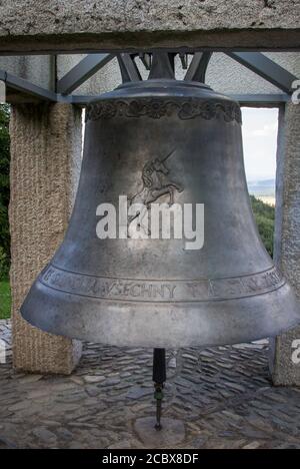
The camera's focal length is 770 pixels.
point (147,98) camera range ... 3.3 m.
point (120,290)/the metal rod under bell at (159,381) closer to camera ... Point (120,290).
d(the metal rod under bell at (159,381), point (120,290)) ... 1.3 m.
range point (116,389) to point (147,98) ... 3.1 m.
